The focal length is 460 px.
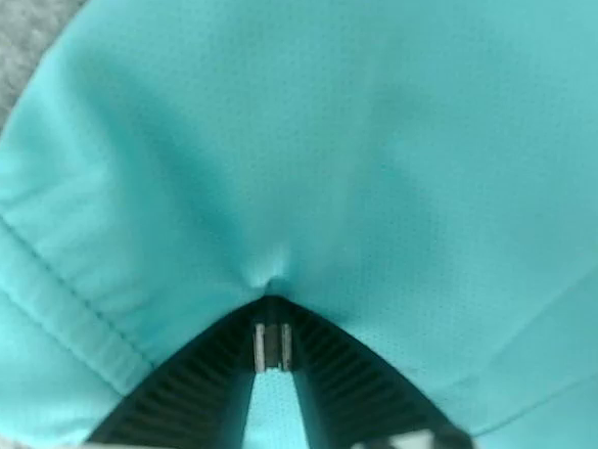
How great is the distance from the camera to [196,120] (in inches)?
4.26

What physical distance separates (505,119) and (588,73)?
0.071ft

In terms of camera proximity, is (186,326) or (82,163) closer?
(82,163)

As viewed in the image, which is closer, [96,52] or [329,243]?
[96,52]

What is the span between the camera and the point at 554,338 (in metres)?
0.143

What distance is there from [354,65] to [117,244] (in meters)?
0.073

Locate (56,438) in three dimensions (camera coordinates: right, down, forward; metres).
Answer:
(-0.067, 0.059, 0.128)

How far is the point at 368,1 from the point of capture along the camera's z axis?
0.101 meters

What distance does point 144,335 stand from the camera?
12.8cm

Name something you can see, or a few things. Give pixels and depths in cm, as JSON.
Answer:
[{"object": "teal shirt", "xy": [387, 136], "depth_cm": 11.7}]

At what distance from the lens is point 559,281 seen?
0.444 feet

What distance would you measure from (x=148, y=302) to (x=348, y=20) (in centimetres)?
8.7

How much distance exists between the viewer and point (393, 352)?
5.46 inches

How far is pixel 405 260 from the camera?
130 millimetres

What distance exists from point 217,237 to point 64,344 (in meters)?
0.048

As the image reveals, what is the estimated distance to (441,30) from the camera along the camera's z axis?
107 mm

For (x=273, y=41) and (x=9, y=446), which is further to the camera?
(x=9, y=446)

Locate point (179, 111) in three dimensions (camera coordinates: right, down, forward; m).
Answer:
(-0.028, -0.026, 0.107)
